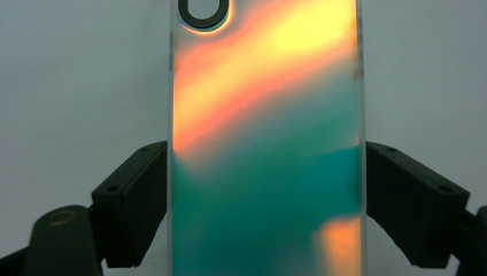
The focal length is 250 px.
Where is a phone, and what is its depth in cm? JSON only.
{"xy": [265, 202], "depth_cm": 7.6}
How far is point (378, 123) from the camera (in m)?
0.136
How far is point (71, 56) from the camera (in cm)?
13.8
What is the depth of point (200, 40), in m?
0.081
